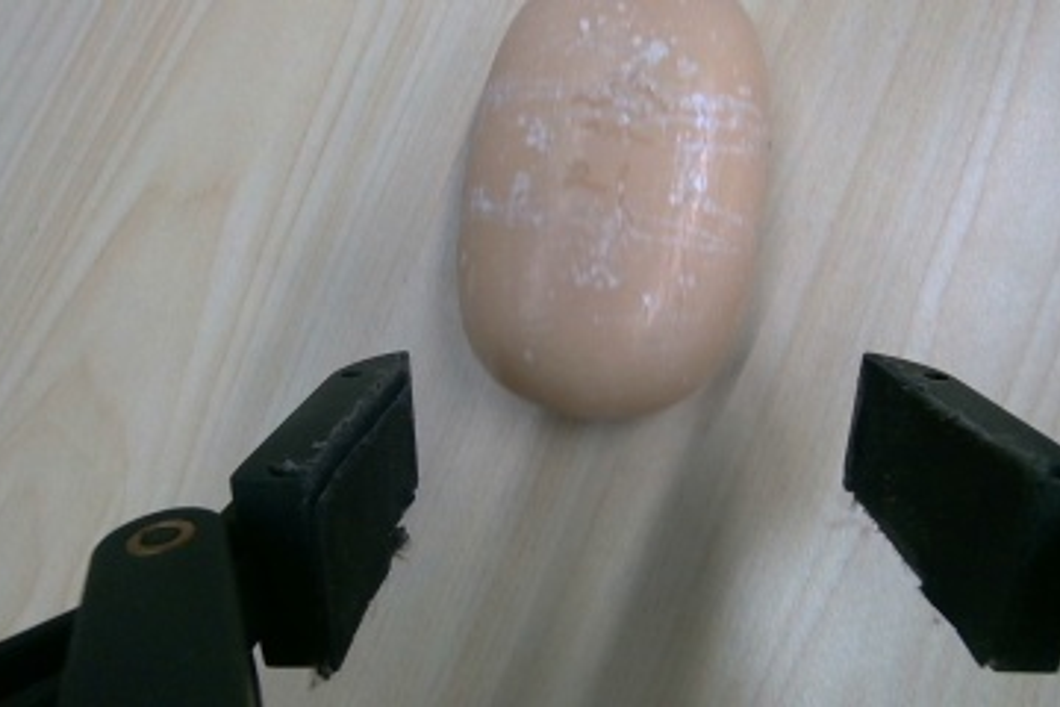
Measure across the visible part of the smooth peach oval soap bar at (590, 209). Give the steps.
Real size ≈ 5.6 cm
Edges: (463, 209), (761, 209)
Size in the image = 761 - 463 = 298 px
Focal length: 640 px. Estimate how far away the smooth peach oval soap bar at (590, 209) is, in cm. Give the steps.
Depth = focal length · real size / size in the image = 640 · 5.6 / 298 = 12.0 cm
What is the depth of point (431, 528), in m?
0.138
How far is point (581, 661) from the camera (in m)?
0.133
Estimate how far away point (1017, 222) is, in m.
0.135
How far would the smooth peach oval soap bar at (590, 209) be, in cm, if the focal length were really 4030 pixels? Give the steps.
Depth = focal length · real size / size in the image = 4030 · 5.6 / 298 = 75.7 cm
